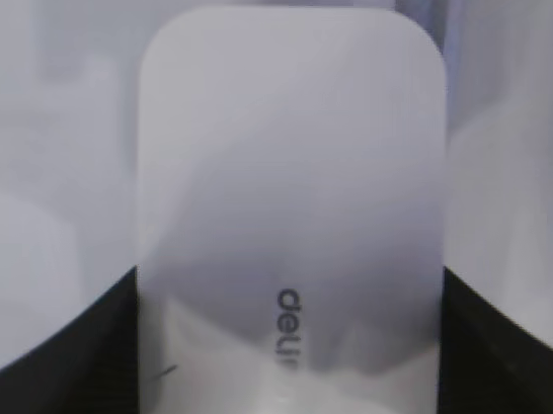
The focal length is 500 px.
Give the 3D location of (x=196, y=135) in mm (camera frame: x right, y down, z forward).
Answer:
(-15, -13, 93)

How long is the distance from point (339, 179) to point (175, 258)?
35 millimetres

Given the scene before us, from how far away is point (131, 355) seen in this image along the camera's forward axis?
94 mm

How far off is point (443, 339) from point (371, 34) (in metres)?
0.060

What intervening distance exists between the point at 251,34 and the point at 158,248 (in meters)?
0.044

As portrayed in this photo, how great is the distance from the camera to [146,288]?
0.325 feet

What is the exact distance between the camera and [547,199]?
0.508 ft

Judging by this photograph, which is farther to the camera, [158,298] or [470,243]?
[470,243]

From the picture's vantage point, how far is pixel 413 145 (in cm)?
9.3

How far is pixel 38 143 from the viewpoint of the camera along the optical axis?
0.445 feet

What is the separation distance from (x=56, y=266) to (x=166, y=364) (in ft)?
0.207

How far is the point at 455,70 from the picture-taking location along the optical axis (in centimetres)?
14.2

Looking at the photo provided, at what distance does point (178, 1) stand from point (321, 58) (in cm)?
5.6

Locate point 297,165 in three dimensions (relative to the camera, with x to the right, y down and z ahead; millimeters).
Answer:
(4, -8, 93)

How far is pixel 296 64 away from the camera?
9.2cm

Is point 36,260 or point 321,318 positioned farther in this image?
point 36,260

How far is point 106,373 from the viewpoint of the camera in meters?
0.082

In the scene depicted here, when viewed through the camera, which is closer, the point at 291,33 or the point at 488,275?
the point at 291,33

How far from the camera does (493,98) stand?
0.146 m

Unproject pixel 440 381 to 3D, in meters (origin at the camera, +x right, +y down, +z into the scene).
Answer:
(0.033, 0.035, 0.100)

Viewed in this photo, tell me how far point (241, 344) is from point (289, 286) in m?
0.014
